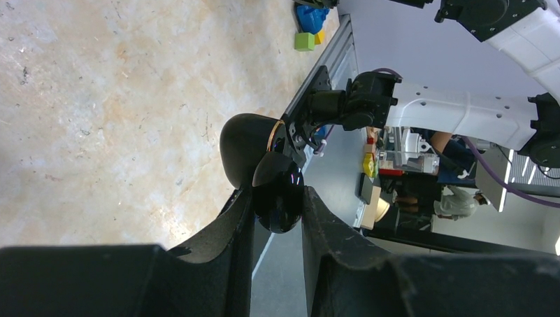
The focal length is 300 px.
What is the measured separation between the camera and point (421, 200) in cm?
407.6

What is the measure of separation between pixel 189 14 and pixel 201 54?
4.1cm

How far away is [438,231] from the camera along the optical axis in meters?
4.038

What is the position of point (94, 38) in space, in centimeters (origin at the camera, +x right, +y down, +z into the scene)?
(-14.1, -9.1, 22.5)

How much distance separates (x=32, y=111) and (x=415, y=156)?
1.125 m

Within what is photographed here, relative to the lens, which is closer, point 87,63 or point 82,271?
point 82,271

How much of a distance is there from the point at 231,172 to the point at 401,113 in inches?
14.22

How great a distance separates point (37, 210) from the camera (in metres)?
0.204

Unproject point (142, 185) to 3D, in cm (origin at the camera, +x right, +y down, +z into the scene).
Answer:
(-12.5, 2.5, 27.5)

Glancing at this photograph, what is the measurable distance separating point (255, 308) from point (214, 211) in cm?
19.0

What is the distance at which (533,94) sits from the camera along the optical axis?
687 millimetres

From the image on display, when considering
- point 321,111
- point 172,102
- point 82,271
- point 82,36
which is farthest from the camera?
point 321,111

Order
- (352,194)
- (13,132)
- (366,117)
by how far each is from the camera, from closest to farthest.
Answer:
1. (13,132)
2. (366,117)
3. (352,194)

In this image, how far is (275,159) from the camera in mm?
136

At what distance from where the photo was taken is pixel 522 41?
0.315 meters

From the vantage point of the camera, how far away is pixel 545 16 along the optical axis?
293 mm

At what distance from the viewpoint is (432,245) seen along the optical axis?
3.922m

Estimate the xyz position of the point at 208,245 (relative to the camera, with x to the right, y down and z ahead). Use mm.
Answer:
(-19, 23, 79)

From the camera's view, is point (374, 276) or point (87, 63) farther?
point (87, 63)

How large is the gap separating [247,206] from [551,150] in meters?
0.470

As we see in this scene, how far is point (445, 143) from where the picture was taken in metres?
1.368

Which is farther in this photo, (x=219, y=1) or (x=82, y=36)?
(x=219, y=1)

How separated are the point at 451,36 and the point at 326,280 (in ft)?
2.492
